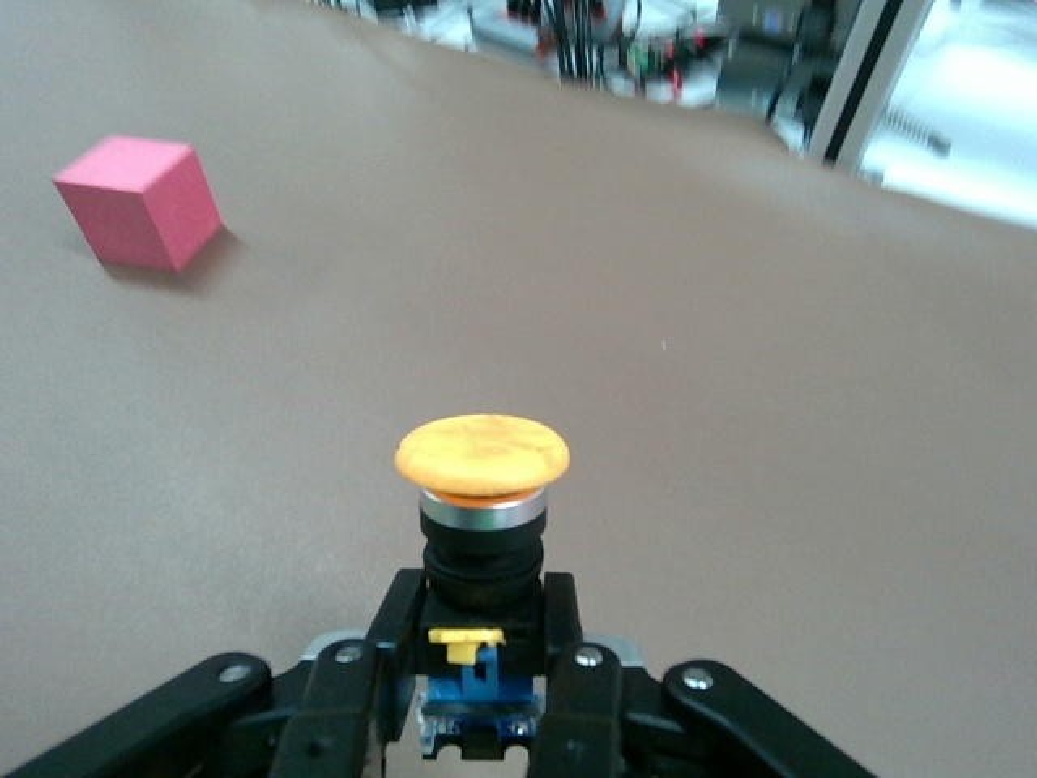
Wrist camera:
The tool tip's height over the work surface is nine centimetres.
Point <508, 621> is twelve centimetres above the work surface.
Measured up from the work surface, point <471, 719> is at eleven centimetres.
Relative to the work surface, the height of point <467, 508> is fifteen centimetres.
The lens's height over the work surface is twenty-six centimetres.
